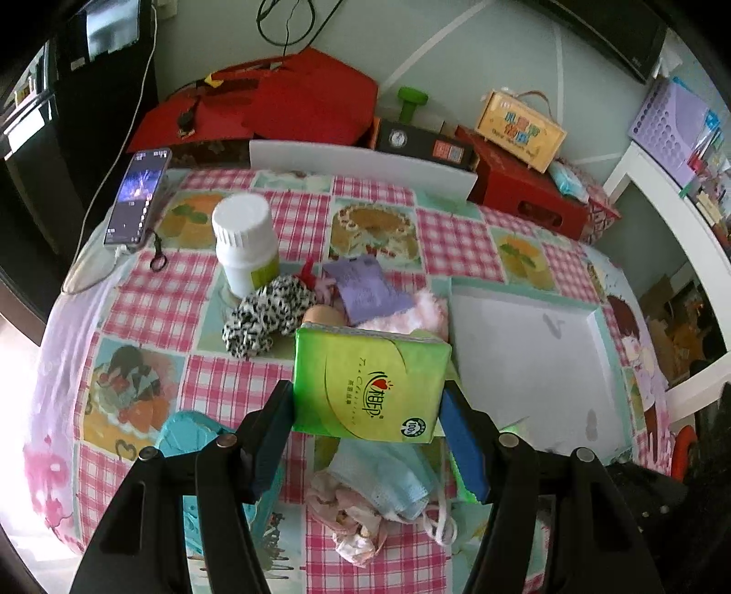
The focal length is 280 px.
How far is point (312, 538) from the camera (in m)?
0.175
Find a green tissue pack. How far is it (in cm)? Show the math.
Location: (366, 384)
Edges: (294, 376), (441, 393)
Span in the image = √((441 − 294)² + (393 − 376)²) = 148 px
Physical span ≈ 6.0 cm
Depth = focal length × physical span ÷ span in the image = 280 × 6.0 ÷ 148 = 11.4 cm
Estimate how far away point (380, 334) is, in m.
0.111
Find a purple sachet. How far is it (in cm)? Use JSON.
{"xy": [369, 298], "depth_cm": 25.5}
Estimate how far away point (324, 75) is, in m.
0.391
